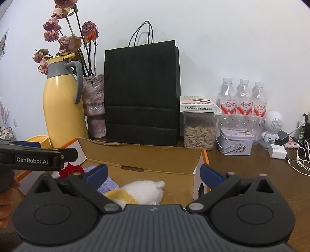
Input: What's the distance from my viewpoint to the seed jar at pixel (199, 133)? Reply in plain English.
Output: 0.415 m or so.
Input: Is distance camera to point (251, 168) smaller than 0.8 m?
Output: yes
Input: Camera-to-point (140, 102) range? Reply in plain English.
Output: I'd estimate 0.446 m.
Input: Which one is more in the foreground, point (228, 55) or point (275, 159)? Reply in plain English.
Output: Point (275, 159), by the look of it.
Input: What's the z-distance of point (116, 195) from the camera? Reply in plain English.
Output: Around 0.187 m.
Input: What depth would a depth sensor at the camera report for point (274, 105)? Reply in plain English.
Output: Close to 0.415 m.
